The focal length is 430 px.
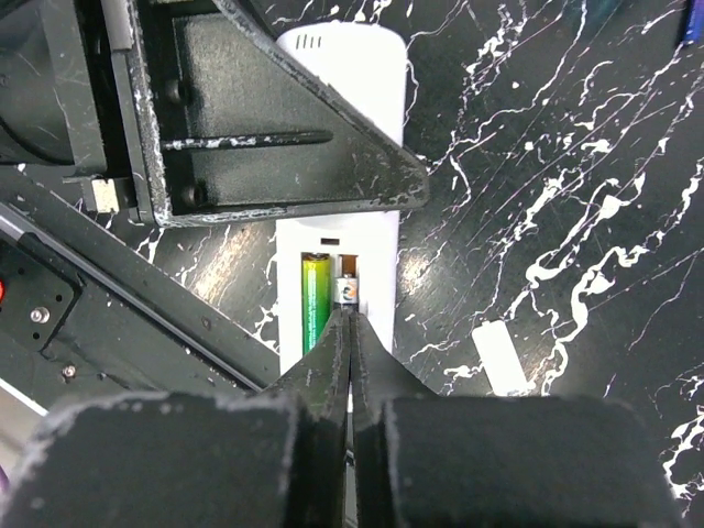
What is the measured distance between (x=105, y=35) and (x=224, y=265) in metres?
0.252

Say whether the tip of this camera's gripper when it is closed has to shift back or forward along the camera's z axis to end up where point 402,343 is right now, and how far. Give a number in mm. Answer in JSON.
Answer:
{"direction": "forward", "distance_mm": 208}

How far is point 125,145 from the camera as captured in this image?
12.9 centimetres

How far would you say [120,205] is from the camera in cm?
11.9

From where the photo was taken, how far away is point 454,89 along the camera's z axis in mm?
340

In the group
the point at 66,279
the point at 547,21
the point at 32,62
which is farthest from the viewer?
the point at 66,279

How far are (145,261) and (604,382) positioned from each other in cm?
39.7

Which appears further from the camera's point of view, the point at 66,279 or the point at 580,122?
the point at 66,279

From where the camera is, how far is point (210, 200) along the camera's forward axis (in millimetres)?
139

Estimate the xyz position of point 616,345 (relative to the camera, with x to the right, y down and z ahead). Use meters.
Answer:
(0.211, 0.063, 0.346)

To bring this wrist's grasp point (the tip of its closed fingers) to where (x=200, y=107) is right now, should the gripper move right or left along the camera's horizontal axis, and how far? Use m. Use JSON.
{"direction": "left", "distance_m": 0.046}

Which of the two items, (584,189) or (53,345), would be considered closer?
(584,189)

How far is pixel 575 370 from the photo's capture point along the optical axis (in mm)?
350

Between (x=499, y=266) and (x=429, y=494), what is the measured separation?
33.6cm

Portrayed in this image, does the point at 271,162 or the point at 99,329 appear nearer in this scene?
the point at 271,162

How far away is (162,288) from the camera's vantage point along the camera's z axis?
370mm

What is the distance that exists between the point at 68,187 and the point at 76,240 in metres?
0.045

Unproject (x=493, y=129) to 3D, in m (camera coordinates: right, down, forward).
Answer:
(0.108, -0.110, 0.340)

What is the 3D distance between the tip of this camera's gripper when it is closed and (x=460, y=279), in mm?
219

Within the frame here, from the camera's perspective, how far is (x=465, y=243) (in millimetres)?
348

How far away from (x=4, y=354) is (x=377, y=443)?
1.497ft

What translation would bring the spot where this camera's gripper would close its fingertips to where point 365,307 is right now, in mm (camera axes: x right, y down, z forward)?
(5, -5, 7)

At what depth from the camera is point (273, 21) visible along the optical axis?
345 millimetres

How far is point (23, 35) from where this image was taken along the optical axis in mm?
124

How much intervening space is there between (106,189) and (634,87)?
1.231 ft

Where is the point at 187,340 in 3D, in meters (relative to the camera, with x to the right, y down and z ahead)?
(-0.146, 0.062, 0.372)

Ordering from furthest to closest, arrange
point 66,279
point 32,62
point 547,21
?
point 66,279, point 547,21, point 32,62
